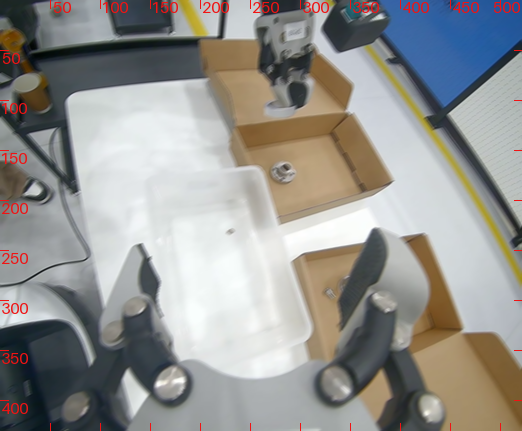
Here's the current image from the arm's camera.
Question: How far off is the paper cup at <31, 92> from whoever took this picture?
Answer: 58 cm

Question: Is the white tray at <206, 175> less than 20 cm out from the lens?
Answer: No

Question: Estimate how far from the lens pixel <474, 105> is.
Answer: 152 cm

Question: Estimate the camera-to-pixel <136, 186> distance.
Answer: 42 cm

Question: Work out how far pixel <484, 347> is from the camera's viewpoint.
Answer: 37 cm

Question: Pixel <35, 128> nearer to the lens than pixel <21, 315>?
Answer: No

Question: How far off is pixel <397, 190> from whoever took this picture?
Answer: 144 cm

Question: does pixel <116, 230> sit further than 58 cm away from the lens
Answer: No

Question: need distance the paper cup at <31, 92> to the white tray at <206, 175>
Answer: 64 cm

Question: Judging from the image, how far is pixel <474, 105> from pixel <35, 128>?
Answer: 247 cm

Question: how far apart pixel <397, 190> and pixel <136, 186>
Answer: 154 cm

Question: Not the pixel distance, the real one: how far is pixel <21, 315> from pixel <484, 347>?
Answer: 102 cm

